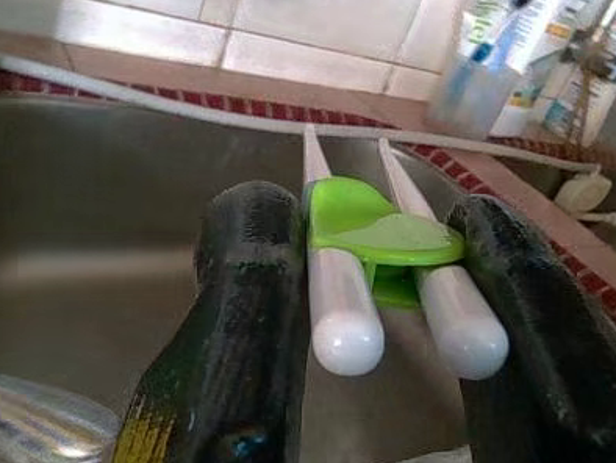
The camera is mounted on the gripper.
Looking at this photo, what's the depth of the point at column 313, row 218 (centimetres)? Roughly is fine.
Maybe 10 cm.
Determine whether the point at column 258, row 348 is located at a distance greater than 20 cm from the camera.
No.
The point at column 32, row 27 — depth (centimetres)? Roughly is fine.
Maybe 46 cm.
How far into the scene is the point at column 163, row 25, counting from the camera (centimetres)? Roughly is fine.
Approximately 50 cm.
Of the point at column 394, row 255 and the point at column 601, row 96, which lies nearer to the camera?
Looks like the point at column 394, row 255.
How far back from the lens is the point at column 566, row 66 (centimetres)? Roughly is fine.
I'd say 75 cm.
